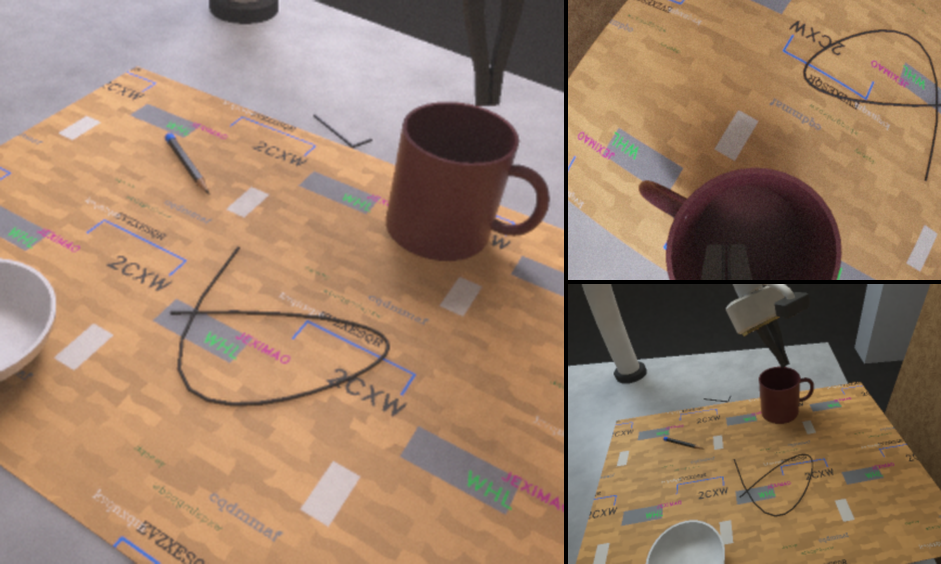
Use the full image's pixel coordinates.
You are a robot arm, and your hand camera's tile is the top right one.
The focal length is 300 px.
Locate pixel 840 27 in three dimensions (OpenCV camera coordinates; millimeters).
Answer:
(89, -114, 279)

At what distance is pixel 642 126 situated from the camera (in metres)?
0.245

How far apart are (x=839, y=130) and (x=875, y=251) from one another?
111 mm

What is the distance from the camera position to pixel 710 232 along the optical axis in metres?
0.226

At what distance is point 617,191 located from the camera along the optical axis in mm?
232

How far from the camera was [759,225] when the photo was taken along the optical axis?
0.230 m

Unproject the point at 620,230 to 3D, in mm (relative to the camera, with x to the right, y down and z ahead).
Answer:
(-113, 77, 225)

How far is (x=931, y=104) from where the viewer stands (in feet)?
0.870

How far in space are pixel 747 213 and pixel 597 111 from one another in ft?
0.540

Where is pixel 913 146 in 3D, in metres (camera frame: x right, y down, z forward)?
(0.153, 0.003, 0.257)

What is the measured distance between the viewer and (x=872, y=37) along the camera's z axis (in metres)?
0.280

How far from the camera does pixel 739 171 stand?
146 mm

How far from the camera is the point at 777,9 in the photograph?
11.00 inches

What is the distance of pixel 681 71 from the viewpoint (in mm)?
259
